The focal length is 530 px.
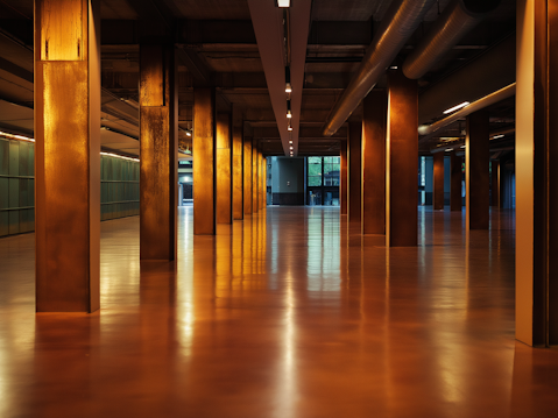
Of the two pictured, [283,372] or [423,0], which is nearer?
[283,372]

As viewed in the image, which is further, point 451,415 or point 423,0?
point 423,0

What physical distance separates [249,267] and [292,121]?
1248 centimetres

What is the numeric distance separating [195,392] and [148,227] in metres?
8.73

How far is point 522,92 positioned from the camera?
17.8 feet

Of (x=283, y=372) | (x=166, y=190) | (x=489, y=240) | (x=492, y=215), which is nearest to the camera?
(x=283, y=372)

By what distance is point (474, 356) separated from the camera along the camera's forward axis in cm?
485

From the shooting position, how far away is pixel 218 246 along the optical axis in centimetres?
1484

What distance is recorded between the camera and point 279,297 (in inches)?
299

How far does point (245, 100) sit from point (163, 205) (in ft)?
40.4

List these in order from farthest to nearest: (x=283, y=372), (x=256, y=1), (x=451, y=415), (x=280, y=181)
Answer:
(x=280, y=181) → (x=256, y=1) → (x=283, y=372) → (x=451, y=415)

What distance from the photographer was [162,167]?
1228 cm

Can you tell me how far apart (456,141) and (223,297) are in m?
31.2

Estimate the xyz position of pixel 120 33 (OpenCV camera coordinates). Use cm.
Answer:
(-373, -414, 1260)

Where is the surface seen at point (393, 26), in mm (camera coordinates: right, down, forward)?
(1882, -3013, 8717)

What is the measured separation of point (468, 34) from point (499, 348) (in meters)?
9.31

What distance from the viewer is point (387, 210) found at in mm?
15143

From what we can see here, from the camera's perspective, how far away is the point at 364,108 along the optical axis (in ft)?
64.2

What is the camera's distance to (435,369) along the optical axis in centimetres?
448

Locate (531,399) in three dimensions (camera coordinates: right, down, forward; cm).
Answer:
(184, 139, 382)

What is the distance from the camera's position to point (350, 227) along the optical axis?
22514mm

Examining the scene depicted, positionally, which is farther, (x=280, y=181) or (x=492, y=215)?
(x=280, y=181)

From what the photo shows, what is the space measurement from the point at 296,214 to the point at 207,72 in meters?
18.2
